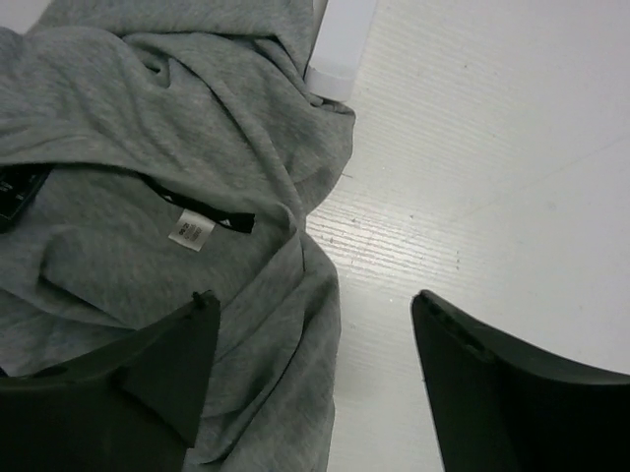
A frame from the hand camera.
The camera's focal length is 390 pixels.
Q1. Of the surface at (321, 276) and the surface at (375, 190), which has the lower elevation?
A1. the surface at (375, 190)

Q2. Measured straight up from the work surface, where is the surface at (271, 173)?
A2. 1.1in

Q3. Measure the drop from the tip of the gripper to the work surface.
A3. 3.9in

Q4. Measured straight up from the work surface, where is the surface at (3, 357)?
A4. 2.8in

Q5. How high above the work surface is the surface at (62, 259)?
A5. 3.0in

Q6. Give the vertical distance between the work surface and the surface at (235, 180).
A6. 1.2in

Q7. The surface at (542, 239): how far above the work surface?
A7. 0.0in

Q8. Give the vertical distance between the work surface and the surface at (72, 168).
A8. 2.0in

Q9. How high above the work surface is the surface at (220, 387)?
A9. 2.1in

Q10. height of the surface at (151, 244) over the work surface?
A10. 1.9in

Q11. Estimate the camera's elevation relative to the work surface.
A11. 9.7in

